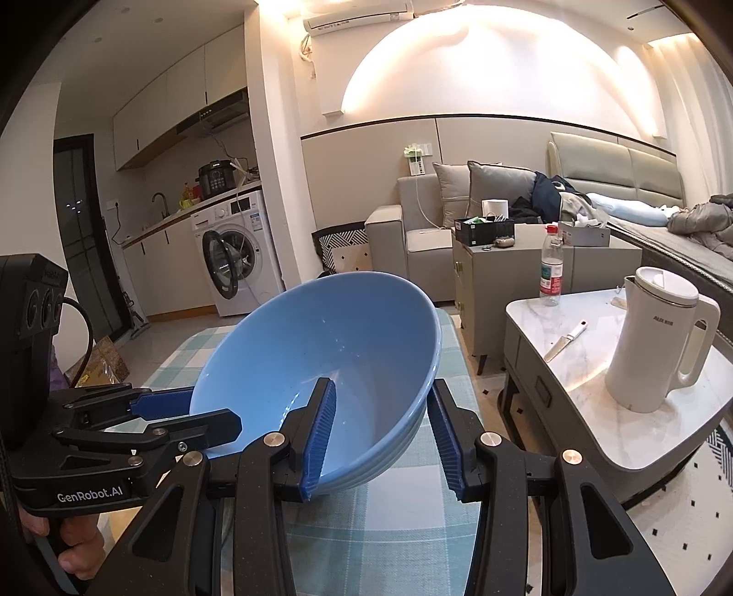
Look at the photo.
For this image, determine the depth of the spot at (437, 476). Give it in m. 0.257 metres
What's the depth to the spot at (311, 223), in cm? 204.0 centimetres
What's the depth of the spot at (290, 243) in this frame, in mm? 1685 millimetres
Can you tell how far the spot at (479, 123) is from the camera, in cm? 163.5 centimetres
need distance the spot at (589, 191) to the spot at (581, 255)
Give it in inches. 57.8 inches
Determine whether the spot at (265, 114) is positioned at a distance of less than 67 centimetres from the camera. no
